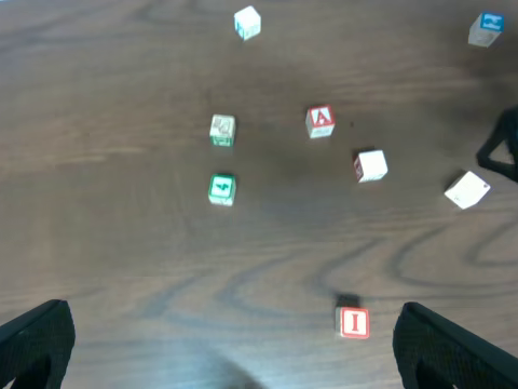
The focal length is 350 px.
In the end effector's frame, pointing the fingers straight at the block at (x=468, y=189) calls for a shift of 0.289 metres to the right and 0.107 metres down.
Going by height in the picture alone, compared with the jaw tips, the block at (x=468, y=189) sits higher.
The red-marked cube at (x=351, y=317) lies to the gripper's right.
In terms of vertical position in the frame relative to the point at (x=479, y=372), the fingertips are further up.
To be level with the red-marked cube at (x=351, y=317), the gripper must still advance 0.220 metres.
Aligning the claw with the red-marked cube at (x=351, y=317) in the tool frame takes 0.135 metres to the right and 0.221 metres down.
